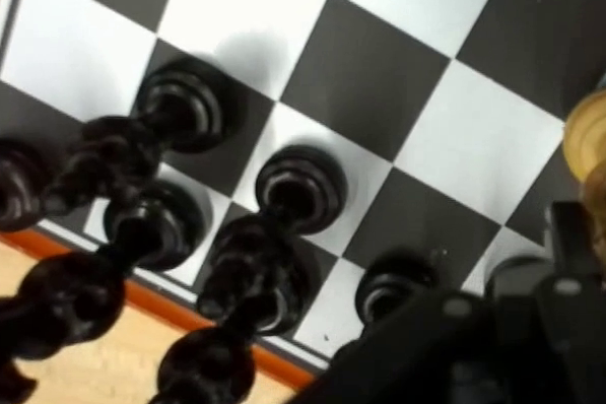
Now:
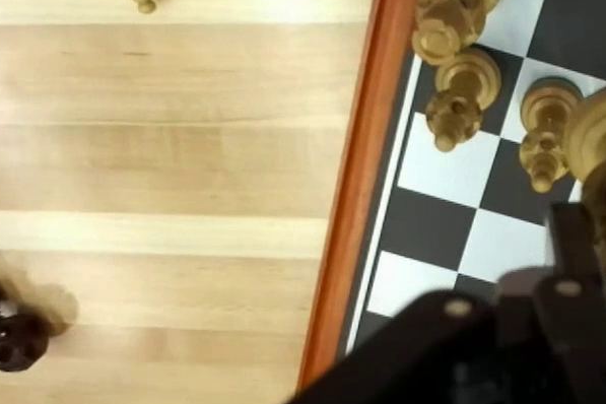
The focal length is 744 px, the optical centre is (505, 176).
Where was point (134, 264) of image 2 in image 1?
out of view
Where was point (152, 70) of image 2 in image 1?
out of view
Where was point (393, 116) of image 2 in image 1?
out of view
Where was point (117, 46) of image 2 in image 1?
out of view
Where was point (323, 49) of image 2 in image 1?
out of view
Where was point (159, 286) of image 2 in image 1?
out of view
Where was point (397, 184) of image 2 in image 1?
out of view
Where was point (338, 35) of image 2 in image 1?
out of view
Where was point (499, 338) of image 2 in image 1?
on the gripper
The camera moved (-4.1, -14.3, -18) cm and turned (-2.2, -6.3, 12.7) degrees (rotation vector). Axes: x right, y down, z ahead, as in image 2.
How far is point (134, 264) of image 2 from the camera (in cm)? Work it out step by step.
Same point in image 1: out of view, so can't triangulate
Estimated depth ≈ 41.3 cm
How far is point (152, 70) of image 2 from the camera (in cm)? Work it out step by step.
Same point in image 1: out of view, so can't triangulate
Estimated depth ≈ 35.5 cm
